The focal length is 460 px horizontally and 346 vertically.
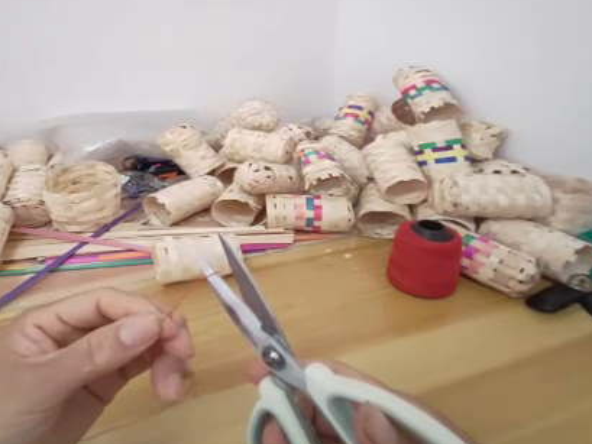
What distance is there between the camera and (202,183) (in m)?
0.652

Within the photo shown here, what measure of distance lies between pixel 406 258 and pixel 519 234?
143 millimetres

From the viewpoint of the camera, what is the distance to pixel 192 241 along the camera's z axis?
523 millimetres

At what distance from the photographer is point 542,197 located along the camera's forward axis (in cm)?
58.0

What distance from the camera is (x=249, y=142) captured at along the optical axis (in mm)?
674

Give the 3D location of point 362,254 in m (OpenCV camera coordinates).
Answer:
(0.076, 0.047, 0.622)

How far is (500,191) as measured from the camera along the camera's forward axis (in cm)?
57.0

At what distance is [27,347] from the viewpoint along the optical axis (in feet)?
0.672

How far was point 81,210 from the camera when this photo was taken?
0.553m

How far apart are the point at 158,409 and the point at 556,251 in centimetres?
43.7

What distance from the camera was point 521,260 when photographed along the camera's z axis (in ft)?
1.781

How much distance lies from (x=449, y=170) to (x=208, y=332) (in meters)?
0.383

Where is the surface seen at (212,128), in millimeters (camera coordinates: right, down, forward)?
(-153, -224, 815)

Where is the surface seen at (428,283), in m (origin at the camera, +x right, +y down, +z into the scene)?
(0.130, 0.075, 0.548)

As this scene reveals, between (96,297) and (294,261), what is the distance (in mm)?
394

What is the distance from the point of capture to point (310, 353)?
1.554 feet
